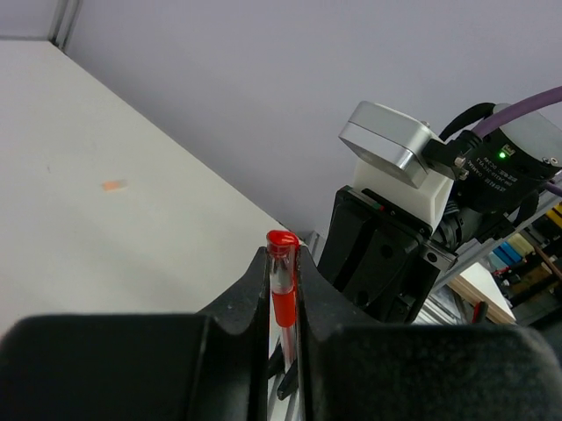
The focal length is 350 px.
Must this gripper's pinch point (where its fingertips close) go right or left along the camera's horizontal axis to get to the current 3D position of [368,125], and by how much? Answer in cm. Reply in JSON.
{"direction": "right", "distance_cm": 4.3}

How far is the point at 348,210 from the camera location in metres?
0.203

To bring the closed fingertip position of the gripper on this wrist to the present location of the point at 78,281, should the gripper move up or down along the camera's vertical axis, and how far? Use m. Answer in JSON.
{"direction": "down", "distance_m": 0.064}

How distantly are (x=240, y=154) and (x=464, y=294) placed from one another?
815 millimetres

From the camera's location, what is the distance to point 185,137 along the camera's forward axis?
2.649 ft

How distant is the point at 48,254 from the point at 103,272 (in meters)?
0.063

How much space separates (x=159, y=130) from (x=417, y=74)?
1.763 feet

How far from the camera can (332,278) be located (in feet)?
0.695

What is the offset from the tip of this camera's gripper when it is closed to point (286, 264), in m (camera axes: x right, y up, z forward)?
(0.002, -0.004, -0.002)

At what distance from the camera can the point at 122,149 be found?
2.023ft

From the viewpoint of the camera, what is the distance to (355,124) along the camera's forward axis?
0.572 ft

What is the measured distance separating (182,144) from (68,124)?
272 mm

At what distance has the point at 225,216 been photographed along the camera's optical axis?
0.671m

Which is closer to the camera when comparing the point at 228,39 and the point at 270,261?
the point at 270,261

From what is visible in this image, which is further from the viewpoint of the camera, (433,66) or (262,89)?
(262,89)

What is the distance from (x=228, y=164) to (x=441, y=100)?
1.551ft

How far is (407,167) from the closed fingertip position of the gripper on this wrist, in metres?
0.072

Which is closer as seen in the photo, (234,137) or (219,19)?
(219,19)

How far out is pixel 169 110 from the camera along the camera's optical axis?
0.787 meters

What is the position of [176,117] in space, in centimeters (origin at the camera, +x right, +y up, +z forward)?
(-25.3, 21.9, 79.1)

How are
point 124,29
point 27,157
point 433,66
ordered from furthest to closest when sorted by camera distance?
1. point 124,29
2. point 433,66
3. point 27,157

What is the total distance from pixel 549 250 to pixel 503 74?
422.3 cm

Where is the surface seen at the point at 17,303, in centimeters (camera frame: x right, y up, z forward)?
(-27.4, -9.3, 34.7)

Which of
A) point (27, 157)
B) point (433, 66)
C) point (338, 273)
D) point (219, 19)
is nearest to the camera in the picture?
point (338, 273)

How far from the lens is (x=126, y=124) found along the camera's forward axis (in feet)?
2.229

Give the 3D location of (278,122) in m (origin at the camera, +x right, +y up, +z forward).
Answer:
(-0.015, 0.195, 0.747)

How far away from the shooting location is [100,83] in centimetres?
72.3
